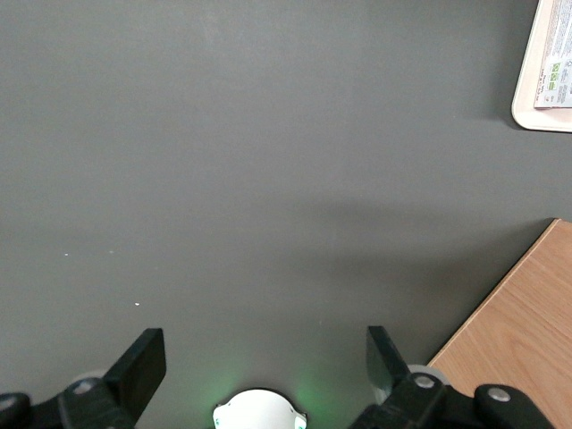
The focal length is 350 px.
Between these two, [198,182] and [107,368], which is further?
[107,368]

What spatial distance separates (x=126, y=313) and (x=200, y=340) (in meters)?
0.148

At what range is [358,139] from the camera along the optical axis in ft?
1.739

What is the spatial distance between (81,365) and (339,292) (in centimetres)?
53.7

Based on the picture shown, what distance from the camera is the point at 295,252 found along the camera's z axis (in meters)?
0.594

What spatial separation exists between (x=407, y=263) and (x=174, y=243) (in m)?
0.402

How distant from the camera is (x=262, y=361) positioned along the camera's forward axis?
2.197 feet

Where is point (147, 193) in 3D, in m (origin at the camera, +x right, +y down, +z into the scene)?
(-0.232, -0.042, 0.571)

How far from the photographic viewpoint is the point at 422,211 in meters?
0.562

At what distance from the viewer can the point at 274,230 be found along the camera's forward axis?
0.582 meters

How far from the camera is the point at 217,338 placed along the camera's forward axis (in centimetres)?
65.7

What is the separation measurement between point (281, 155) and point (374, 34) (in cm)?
21.5

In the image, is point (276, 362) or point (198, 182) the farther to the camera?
point (276, 362)

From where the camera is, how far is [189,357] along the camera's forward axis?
675mm

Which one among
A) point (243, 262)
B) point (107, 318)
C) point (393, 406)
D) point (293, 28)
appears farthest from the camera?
point (107, 318)

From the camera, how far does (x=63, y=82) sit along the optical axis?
521mm

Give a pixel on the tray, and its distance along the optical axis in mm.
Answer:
(526, 113), 501 mm

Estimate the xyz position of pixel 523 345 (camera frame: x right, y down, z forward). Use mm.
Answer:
(333, 179, 489)
